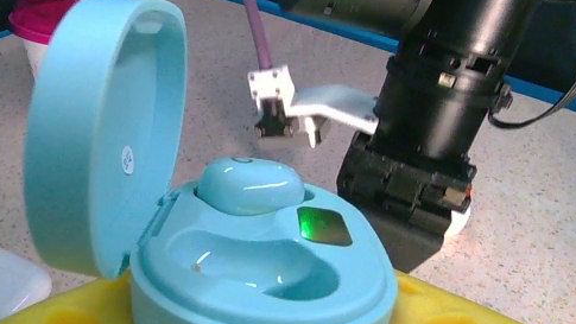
Operator: Across the image, toward the lid near 131,152, which way does the pale blue charging case near 221,279 need to go? Left or right?
Robot: Left.
Operator: Consider the seated earbud near 239,185. Is the lid near 131,152 to its right or its left in the image?
Robot: Left.
Operator: The lid near 131,152 stays put while the pale blue charging case near 221,279 is moved to it. Is that move closer to the camera or farther from the camera?
Robot: Farther.
Operator: Which direction on screen, down or up, brings the lid near 131,152 to the pale blue charging case near 221,279?
Robot: Down.
Operator: In the image, going from the pale blue charging case near 221,279 to the seated earbud near 239,185, is the direction up or down?
Robot: Up.
